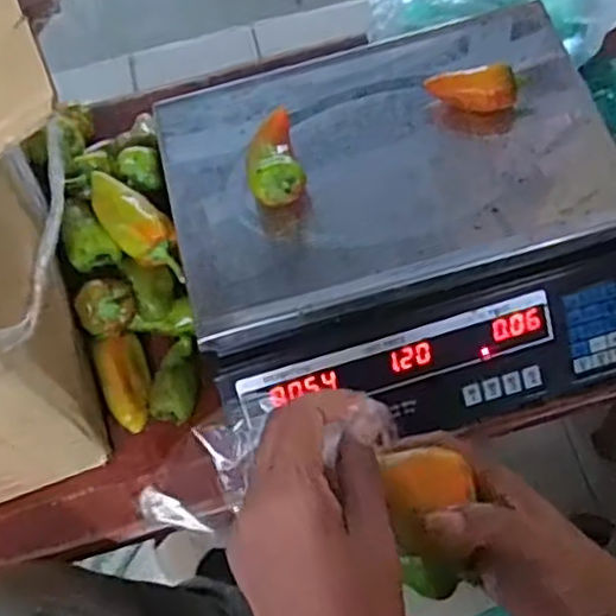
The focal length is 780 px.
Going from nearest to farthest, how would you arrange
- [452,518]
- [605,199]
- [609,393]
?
1. [452,518]
2. [605,199]
3. [609,393]

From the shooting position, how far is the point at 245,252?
583 mm

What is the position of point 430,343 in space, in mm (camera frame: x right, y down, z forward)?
(92, 26, 572)

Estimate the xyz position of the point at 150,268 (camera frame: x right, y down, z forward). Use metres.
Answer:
(-0.126, -0.032, 0.639)

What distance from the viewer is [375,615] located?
316 millimetres

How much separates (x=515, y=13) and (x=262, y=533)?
1.621ft

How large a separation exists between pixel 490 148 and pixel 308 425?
334 mm

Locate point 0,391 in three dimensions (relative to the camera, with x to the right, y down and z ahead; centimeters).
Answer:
(-19.1, 5.2, 49.9)

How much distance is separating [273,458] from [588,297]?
1.087 feet

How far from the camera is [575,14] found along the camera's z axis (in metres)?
0.683

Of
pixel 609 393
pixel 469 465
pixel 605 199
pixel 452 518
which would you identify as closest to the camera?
pixel 452 518

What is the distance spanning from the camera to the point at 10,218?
1.742 feet

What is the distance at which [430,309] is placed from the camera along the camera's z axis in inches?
22.08

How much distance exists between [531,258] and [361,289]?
0.124 meters

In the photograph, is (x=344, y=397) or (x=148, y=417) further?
(x=148, y=417)

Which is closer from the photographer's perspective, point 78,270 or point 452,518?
point 452,518

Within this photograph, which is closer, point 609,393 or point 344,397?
point 344,397

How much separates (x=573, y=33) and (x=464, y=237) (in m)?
0.266

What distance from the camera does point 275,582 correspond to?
326 mm

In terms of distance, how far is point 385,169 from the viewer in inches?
23.50

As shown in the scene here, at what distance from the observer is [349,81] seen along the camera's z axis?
2.069 feet

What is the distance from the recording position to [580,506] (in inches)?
38.89

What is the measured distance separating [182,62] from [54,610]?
3.180 ft
